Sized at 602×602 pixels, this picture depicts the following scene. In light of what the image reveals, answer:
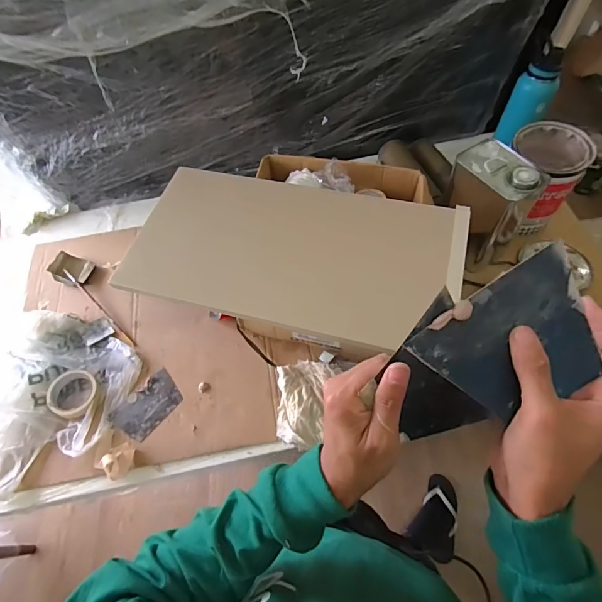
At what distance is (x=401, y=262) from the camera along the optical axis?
0.940 metres

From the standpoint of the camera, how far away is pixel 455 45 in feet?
2.871

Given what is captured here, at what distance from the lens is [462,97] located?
3.327 feet

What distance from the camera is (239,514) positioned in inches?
14.62

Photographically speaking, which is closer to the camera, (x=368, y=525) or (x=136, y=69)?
(x=368, y=525)

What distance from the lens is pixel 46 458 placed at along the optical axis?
0.770 m

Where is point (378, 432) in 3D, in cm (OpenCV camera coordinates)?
(5.9, 10.0, 30.0)

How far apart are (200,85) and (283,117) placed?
21.6 centimetres

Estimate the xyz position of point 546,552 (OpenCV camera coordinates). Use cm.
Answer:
(17.0, 17.5, 27.6)

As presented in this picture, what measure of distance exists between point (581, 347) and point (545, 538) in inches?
5.45

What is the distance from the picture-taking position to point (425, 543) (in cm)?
122.8

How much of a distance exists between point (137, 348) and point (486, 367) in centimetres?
77.7

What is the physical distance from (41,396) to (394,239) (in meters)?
0.839

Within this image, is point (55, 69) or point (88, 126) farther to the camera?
point (88, 126)

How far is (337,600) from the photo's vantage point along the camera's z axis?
0.357 m

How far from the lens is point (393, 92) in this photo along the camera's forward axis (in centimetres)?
96.5

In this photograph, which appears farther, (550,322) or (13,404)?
(13,404)

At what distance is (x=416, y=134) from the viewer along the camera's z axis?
1.074 m

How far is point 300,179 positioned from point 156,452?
63.5 cm

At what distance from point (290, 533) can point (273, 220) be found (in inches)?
26.95

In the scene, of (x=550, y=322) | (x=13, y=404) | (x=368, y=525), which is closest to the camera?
(x=550, y=322)

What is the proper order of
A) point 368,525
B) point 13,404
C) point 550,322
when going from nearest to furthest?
point 550,322 < point 368,525 < point 13,404

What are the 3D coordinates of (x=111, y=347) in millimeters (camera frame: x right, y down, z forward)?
(-425, 103, 874)
